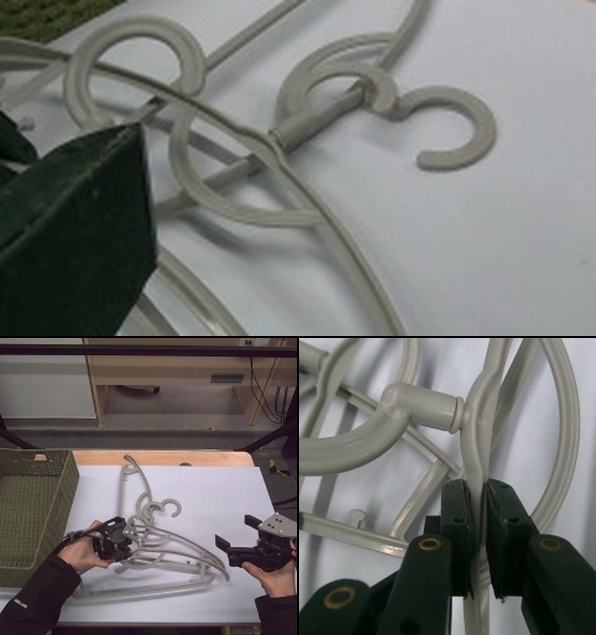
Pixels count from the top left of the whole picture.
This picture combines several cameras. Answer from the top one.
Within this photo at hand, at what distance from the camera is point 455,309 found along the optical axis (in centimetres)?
27.5

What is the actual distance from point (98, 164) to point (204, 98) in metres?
0.34

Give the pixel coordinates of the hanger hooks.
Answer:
(406, 101)

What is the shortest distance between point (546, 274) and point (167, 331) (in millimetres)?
172

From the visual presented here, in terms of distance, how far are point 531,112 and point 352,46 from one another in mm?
131

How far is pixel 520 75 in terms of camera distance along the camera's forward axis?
0.37 m

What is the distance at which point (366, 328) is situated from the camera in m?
0.28

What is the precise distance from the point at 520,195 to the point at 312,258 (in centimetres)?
11.1

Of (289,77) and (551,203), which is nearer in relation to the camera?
(551,203)

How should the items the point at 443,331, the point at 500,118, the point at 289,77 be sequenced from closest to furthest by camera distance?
the point at 443,331 < the point at 500,118 < the point at 289,77

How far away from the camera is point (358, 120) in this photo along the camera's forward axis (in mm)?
370

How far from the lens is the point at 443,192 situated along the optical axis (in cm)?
32.2

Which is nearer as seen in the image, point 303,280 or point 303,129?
point 303,280

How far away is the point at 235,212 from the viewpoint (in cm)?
32.3

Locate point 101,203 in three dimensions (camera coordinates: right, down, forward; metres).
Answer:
(-0.024, 0.004, 0.081)

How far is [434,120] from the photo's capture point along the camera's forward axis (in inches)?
14.13

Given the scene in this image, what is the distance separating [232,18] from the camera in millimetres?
476

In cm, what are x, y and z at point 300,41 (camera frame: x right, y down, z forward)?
(0.3, -9.1, 43.9)
